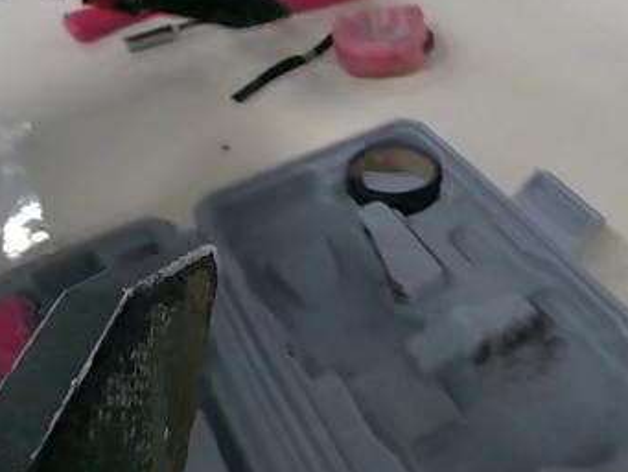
Camera-to-spot at (422, 290) range?
[A] 6.7 cm [B] 29.6 cm [C] 10.9 cm [D] 18.0 cm
[B] 29.6 cm

Looking at this photo, what's the depth of the spot at (218, 384)?
[A] 49.3 cm [B] 157.4 cm [C] 27.6 cm [D] 88.1 cm
[C] 27.6 cm

Could you work out the distance between the spot at (291, 399) and the spot at (354, 308)?
[A] 9.5 cm [B] 4.7 cm [C] 2.3 cm [D] 19.5 cm
[B] 4.7 cm

I'd like the distance from the camera to the spot at (354, 308).
[A] 29.1 cm [B] 16.4 cm [C] 51.4 cm
[A] 29.1 cm

What is the depth separation between the spot at (568, 166) and the spot at (348, 126), the farther of the two?
[A] 5.3 cm [B] 7.7 cm [C] 11.2 cm
[A] 5.3 cm

does the spot at (291, 399) sit closer to the lens than the spot at (466, 58) does
[A] Yes [B] No
[A] Yes

